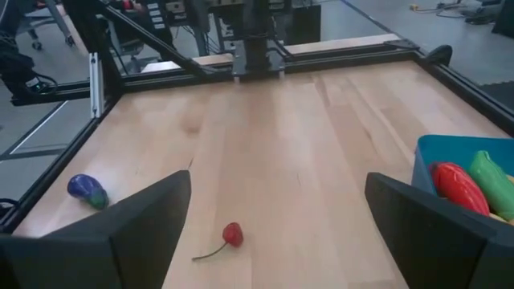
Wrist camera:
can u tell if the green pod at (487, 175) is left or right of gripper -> Confirmed: right.
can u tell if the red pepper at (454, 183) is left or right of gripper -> Confirmed: right.
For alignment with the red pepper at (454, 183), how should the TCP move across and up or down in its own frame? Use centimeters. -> Shift 18.3 centimeters right and 7.0 centimeters down.
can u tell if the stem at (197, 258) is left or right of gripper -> Confirmed: left.
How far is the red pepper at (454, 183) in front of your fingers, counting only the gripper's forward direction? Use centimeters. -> 12.6 centimeters or so.
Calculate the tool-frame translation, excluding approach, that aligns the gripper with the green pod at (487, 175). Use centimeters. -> Move 23.0 centimeters right and 7.0 centimeters down.
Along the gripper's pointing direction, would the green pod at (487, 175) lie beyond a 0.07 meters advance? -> yes
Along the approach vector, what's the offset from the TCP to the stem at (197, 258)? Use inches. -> Roughly 5.1 inches ahead of the tips.
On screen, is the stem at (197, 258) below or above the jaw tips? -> In the picture, the stem at (197, 258) is below the jaw tips.
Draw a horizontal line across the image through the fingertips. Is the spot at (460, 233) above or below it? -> In the image, the spot at (460, 233) is below the fingertips.
